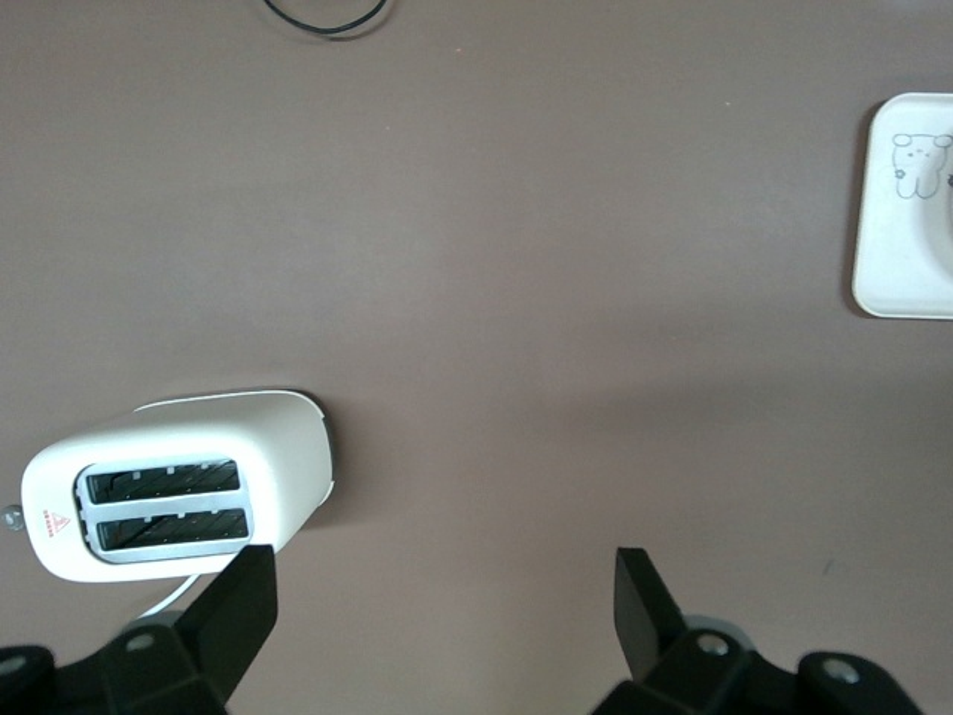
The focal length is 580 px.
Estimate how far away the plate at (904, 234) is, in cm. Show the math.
True span ≈ 22.3 cm
Edge pixels: (903, 94), (903, 316)
Span in pixels = 316 - 94 = 222 px
Distance = focal length × true span / span in pixels = 580 × 22.3 / 222 = 58.3 cm
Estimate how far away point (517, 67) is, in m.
0.579
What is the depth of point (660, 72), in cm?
57.8
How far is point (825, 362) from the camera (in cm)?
61.0
